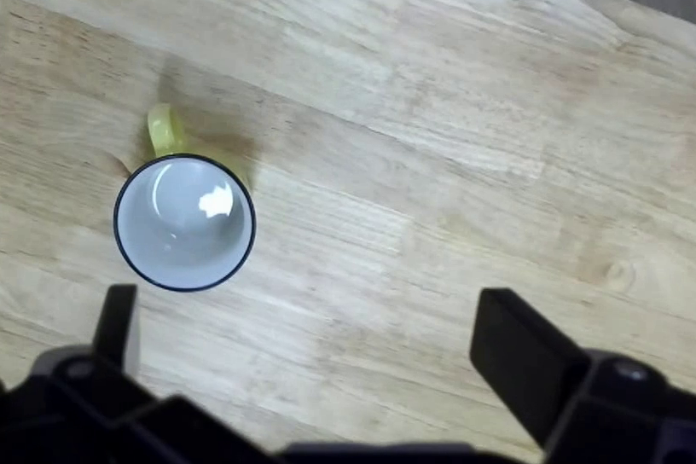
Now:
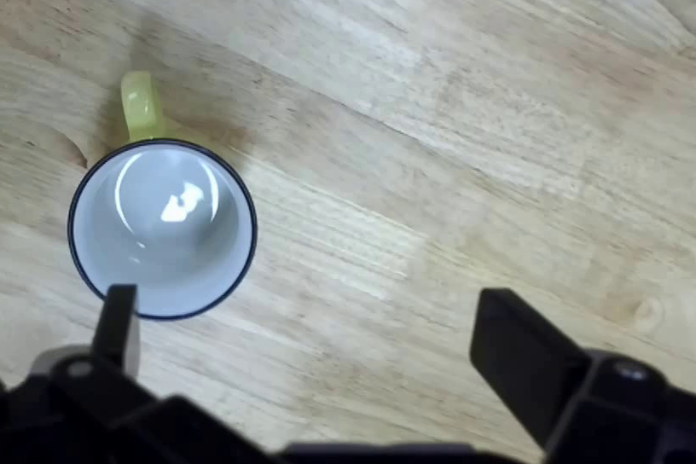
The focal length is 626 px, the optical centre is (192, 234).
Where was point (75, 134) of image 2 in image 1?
[120, 153]
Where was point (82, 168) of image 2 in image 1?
[125, 179]
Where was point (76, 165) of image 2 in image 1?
[122, 177]
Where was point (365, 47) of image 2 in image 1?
[345, 67]
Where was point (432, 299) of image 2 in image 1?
[422, 270]
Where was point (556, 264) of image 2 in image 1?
[529, 235]
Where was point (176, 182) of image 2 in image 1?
[200, 186]
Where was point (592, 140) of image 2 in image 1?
[548, 128]
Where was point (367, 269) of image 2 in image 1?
[364, 248]
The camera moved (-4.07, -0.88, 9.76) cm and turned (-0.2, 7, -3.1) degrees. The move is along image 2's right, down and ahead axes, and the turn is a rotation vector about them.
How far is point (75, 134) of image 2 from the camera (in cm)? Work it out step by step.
Match in image 1: (120, 153)
Lens distortion: small
With the camera's turn undone = (120, 153) rotated by (0.2, -7, 3.1) degrees = (46, 143)
Shift in x = 46 - 75 = -29 px
Pixels from centre = 46 - 192 = -146 px
Depth = (focal length · move right - pixels from centre · move ahead) / shift = (626 · (-4.07) - (-146) · 9.76) / (-29) = (-2547.82 - (-1424.96)) / (-29) = -1122.86 / (-29) = 38.7 cm
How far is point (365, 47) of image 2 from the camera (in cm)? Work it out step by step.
Match in image 1: (345, 67)
Lens distortion: small
With the camera's turn undone = (345, 67) rotated by (0.2, -7, 3.1) degrees = (275, 75)
Shift in x = 275 - 365 = -90 px
Pixels from centre = 275 - 192 = 83 px
Depth = (focal length · move right - pixels from centre · move ahead) / shift = (626 · (-4.07) - 83 · 9.76) / (-90) = (-2547.82 - 810.08) / (-90) = -3357.9 / (-90) = 37.3 cm
